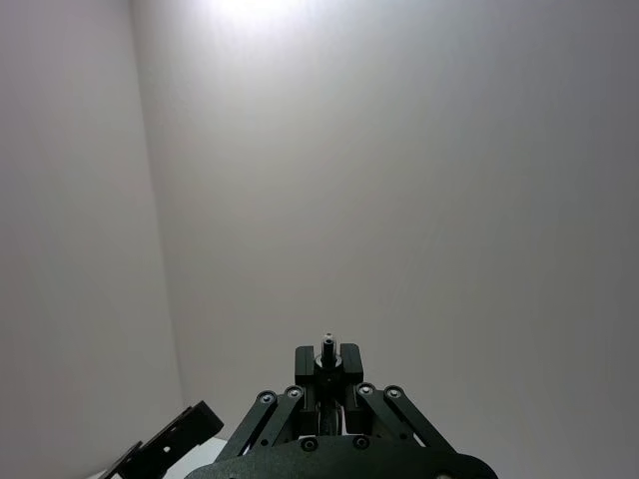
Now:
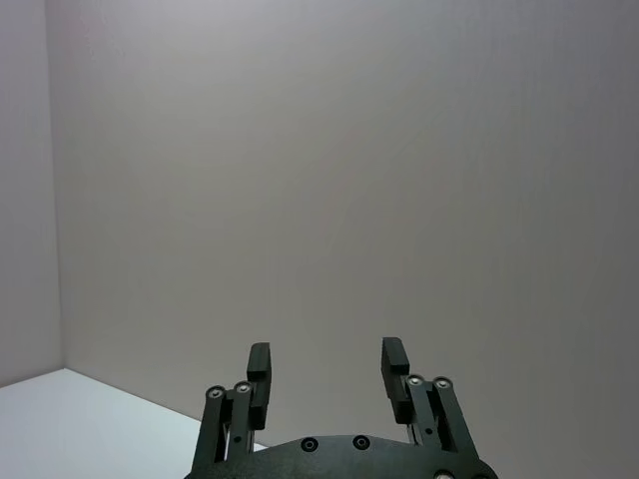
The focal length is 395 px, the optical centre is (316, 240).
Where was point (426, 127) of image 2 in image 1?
[457, 194]
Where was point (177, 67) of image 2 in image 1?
[254, 175]
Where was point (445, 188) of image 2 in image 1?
[482, 239]
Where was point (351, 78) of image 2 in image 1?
[392, 166]
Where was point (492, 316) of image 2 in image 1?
[543, 337]
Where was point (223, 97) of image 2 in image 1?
[293, 193]
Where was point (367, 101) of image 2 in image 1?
[407, 181]
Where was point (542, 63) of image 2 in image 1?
[536, 136]
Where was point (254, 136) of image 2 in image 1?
[322, 219]
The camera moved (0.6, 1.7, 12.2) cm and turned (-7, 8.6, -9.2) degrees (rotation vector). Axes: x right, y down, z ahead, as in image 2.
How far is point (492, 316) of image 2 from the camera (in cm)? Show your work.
Match in image 1: (543, 337)
Lens distortion: small
Corrected for the turn = (543, 337) rotated by (7, -8.6, 9.2) degrees = (453, 310)
Parallax in x = 453 - 492 = -39 px
Pixels from centre = 453 - 316 = 137 px
Depth = (focal length * move right - pixels from centre * move ahead) / parallax = (395 * 0.6 - 137 * 12.2) / (-39) = (237 - 1671.4) / (-39) = -1434.4 / (-39) = 36.8 cm
